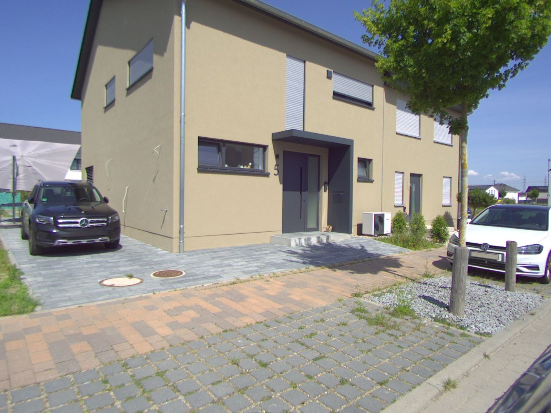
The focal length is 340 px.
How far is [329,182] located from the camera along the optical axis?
37.4 ft

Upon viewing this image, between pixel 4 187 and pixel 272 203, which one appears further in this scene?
pixel 4 187

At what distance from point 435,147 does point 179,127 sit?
12.4m

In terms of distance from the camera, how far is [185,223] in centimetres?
813

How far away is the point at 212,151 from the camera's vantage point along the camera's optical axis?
1237 cm

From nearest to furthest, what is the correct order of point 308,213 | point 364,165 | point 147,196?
point 147,196 → point 308,213 → point 364,165

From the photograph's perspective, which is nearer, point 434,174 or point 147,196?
point 147,196

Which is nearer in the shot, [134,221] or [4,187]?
[134,221]

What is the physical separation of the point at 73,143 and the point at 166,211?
26.4 ft

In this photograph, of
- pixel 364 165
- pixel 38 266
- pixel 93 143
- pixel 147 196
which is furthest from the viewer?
pixel 93 143

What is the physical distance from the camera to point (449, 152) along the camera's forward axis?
55.3ft

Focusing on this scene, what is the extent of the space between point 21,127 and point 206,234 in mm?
42200

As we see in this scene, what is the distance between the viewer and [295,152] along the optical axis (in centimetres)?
1052

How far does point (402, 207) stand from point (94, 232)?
11.5 metres

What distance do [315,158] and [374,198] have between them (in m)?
3.13

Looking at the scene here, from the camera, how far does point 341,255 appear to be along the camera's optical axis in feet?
27.8

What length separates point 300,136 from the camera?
953 centimetres

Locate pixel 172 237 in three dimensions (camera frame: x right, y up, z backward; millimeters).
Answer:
(-2478, -713, -8087)

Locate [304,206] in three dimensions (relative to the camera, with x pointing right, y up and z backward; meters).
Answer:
(0.91, 0.00, -10.86)

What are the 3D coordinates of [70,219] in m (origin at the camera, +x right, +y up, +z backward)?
(-4.39, -0.26, -7.15)

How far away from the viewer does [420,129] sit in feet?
49.8

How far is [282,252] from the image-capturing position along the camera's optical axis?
8.29 meters

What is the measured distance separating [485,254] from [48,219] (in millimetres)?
9130
